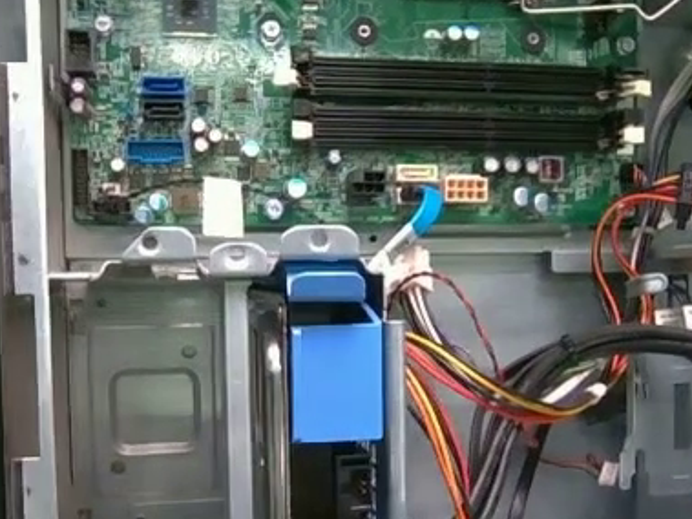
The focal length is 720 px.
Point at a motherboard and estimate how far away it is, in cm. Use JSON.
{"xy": [293, 30], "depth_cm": 29.7}
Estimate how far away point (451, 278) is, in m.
0.32
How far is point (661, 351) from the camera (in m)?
0.26
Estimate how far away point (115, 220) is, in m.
0.29
